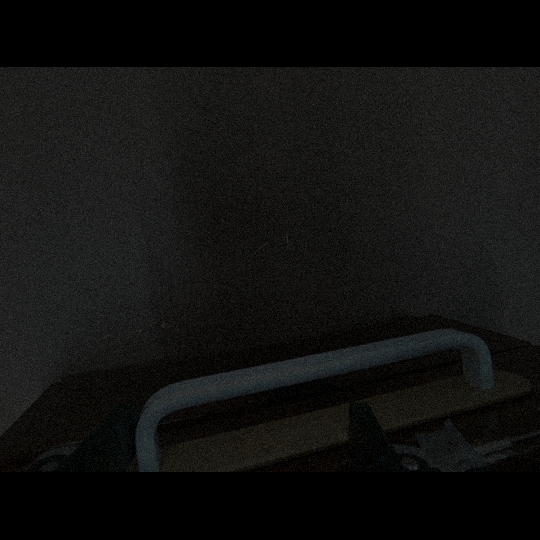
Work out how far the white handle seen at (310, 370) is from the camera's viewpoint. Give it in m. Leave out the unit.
0.154

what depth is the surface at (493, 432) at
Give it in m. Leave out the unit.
0.151

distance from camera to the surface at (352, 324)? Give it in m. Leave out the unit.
0.325

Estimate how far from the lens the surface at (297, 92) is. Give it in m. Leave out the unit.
0.302

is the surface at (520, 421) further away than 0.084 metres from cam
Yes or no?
yes

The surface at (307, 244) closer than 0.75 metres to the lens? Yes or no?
yes

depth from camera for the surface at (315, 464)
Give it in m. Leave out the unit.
0.140

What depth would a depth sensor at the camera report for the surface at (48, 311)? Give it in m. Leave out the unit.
0.266

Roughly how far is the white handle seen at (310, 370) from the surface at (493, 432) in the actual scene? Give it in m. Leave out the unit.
0.081

